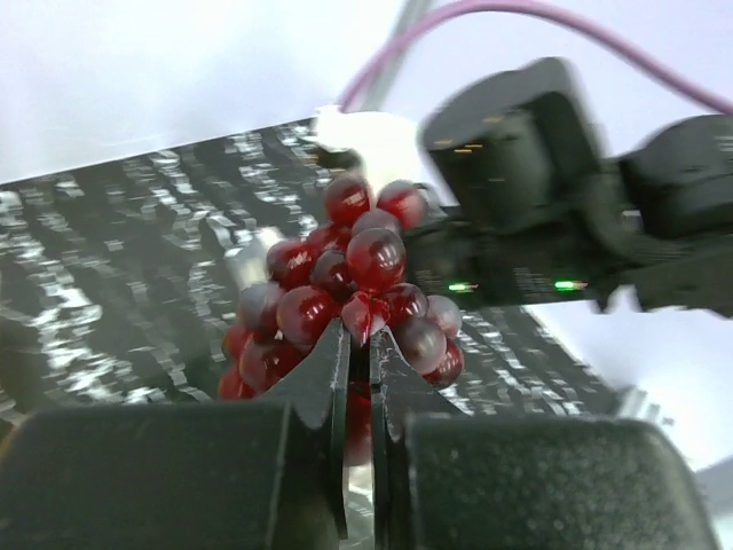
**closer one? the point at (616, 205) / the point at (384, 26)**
the point at (616, 205)

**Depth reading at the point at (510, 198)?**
7.7 inches

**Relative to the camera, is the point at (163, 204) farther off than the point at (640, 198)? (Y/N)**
Y

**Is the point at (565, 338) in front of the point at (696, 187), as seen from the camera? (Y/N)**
N

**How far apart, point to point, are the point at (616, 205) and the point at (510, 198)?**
1.7 inches

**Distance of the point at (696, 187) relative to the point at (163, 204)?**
23.1 inches

